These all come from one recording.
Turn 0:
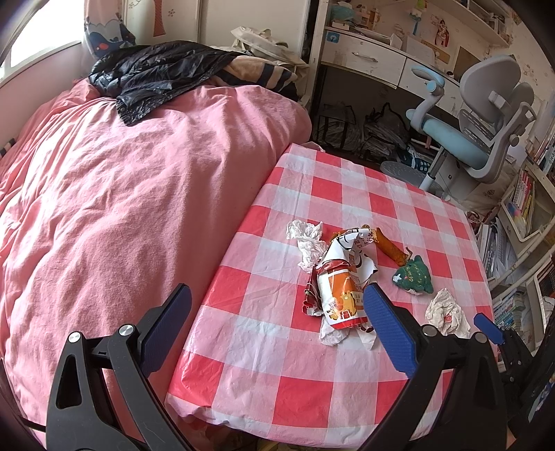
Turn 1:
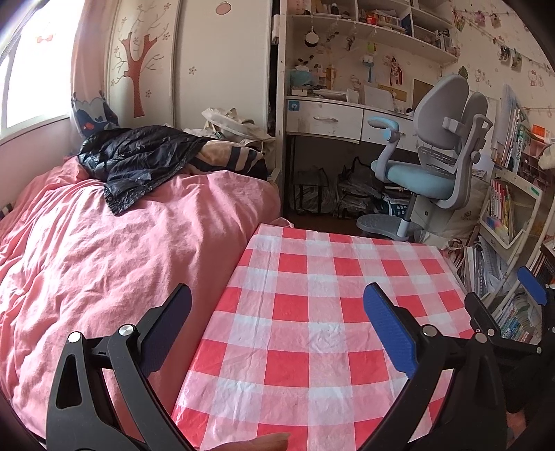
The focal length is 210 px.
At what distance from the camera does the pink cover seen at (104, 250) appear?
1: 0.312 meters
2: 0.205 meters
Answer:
1: 0.312 meters
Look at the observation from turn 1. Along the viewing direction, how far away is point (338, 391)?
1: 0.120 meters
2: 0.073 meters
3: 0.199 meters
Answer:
3: 0.199 meters
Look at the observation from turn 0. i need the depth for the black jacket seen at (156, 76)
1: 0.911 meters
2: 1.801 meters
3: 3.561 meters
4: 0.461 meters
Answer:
4: 0.461 meters
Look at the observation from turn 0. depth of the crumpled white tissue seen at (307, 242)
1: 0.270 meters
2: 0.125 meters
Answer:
1: 0.270 meters
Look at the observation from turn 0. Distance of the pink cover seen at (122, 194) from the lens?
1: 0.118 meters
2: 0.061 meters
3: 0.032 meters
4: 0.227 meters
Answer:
4: 0.227 meters
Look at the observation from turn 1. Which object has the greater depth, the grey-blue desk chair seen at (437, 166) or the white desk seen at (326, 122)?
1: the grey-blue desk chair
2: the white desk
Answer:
2: the white desk
